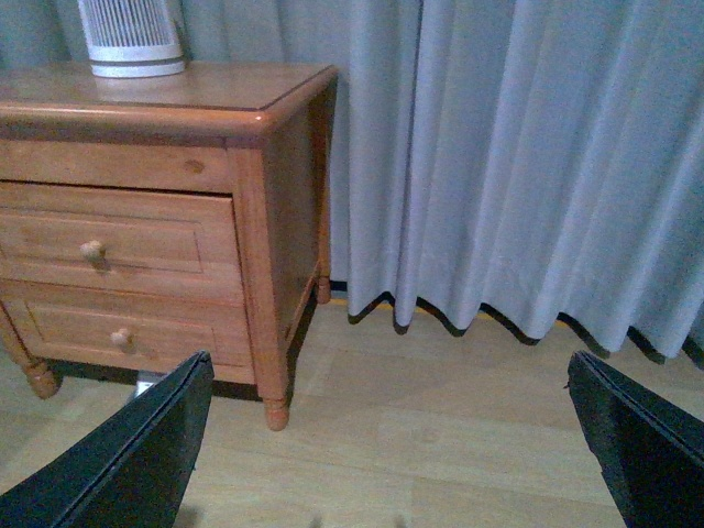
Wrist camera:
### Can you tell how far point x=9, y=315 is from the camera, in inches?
24.8 inches

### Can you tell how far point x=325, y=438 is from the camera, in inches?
28.2 inches

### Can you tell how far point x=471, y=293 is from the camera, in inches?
34.2 inches

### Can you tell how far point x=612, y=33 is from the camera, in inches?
24.4 inches

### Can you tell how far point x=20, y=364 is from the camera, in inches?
27.3 inches

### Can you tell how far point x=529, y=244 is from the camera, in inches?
33.3 inches

